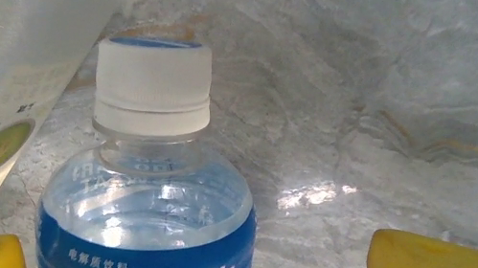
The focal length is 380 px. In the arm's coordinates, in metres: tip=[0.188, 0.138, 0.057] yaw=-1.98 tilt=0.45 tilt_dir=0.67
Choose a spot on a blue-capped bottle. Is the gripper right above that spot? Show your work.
Blue-capped bottle: pixel (146, 224)
Going straight down, the gripper lands at: (197, 251)
Offset right in the picture ≈ -0.009 m
Offset up in the picture ≈ 0.010 m
Picture right, in the arm's axes = (cos(yaw), sin(yaw)) = (cos(-1.98), sin(-1.98)) = (-0.398, -0.917)
Picture up, in the arm's axes = (-sin(yaw), cos(yaw)) = (0.917, -0.398)
Move = offset right * picture right + offset up * picture up = -0.009 * (-0.398, -0.917) + 0.010 * (0.917, -0.398) = (0.013, 0.004) m
Target = tip + move = (0.188, 0.138) + (0.013, 0.004) = (0.201, 0.142) m
Length of the move = sqrt(0.013^2 + 0.004^2) = 0.014 m
Lined up (within 0.02 m)? 0.014 < 0.02, so yes
